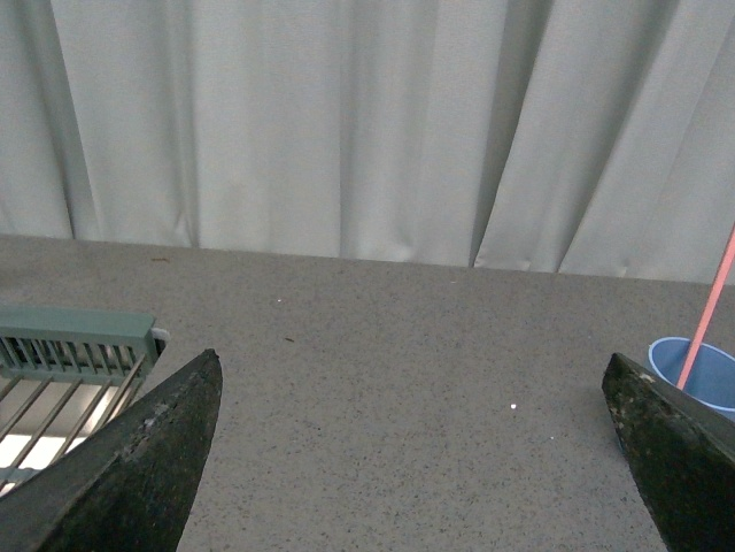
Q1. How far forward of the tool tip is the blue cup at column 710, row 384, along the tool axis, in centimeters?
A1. 21.8 cm

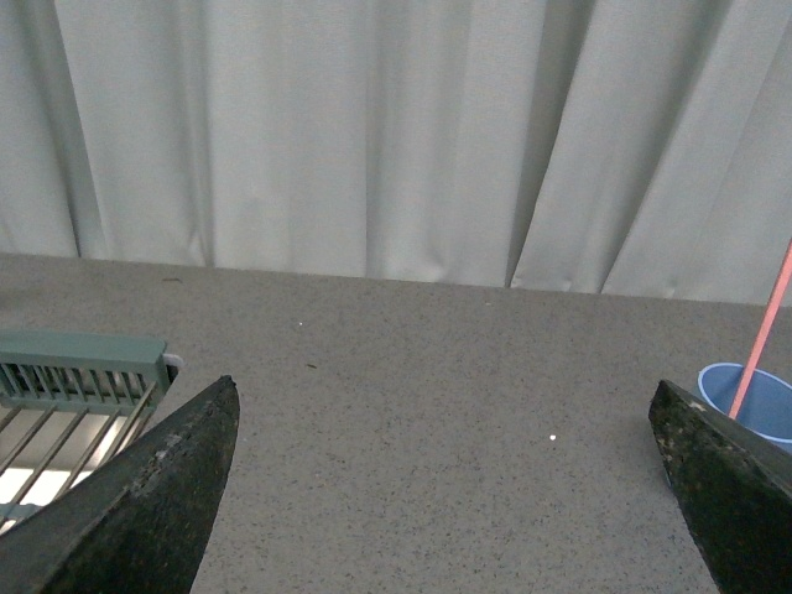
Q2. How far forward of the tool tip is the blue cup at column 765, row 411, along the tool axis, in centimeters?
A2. 21.9 cm

